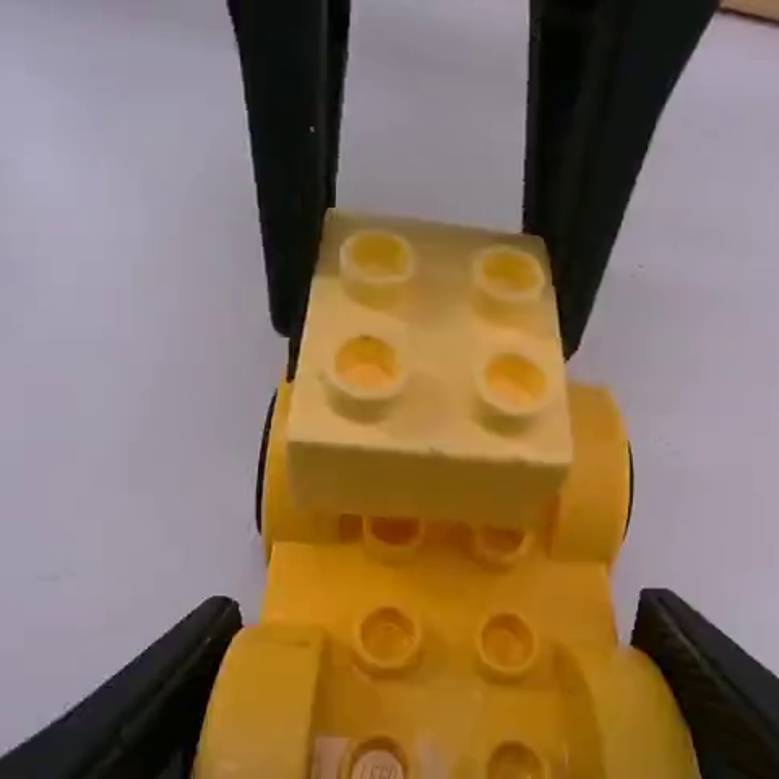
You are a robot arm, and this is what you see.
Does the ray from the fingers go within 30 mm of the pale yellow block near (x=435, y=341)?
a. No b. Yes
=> a. No
